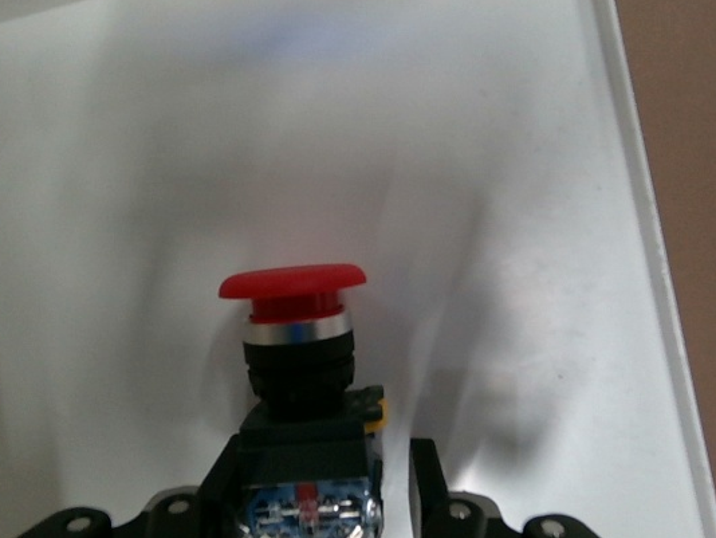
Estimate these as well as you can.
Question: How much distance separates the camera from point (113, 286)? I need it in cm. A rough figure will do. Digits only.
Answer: 17

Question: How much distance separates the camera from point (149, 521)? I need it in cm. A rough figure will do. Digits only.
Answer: 11

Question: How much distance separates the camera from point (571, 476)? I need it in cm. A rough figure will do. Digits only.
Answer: 15

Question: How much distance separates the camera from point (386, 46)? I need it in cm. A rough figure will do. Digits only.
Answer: 16

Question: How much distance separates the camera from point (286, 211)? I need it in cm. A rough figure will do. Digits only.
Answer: 16

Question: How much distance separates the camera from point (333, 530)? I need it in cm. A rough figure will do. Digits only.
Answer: 13

